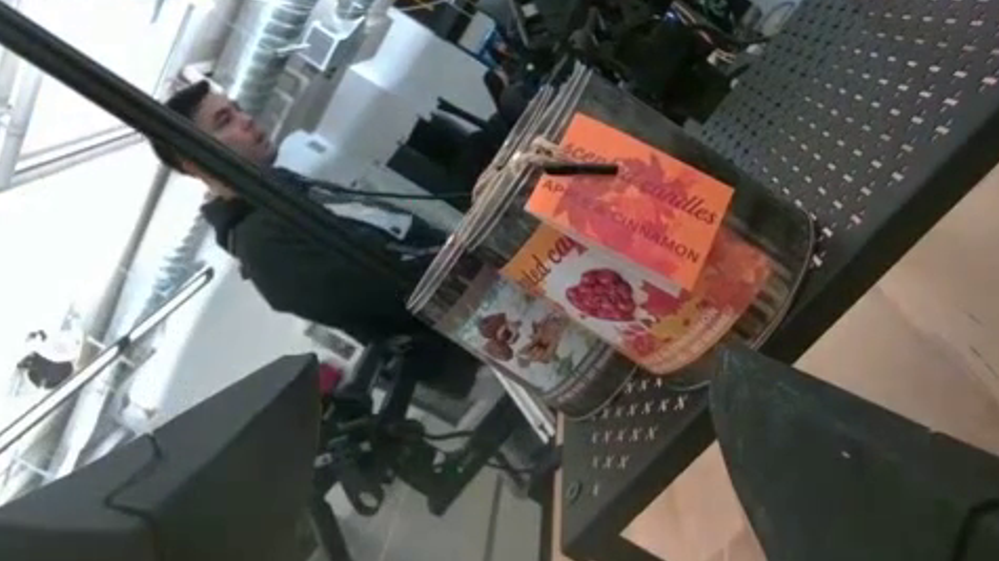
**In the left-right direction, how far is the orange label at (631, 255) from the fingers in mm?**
39 mm to the right.

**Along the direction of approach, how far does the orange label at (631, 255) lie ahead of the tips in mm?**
About 87 mm.

